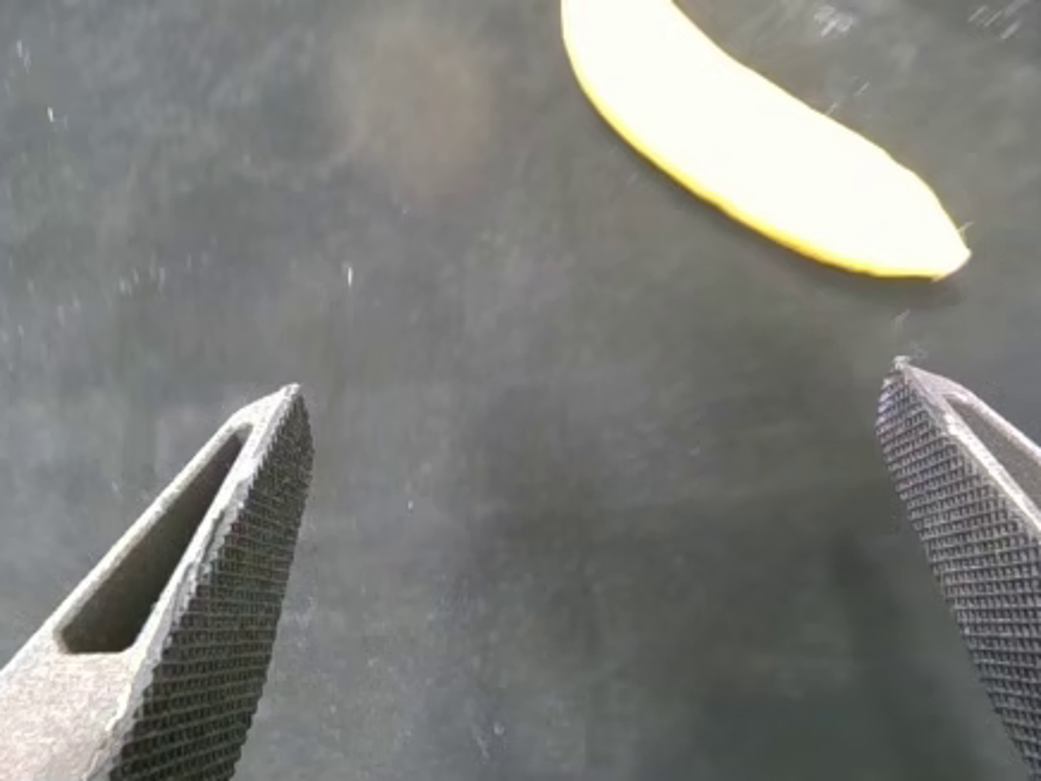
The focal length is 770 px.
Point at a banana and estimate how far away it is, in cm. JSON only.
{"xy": [767, 158], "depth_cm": 23.8}
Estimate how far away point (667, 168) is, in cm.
26.1
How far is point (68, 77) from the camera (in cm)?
30.6
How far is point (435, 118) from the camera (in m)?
0.287
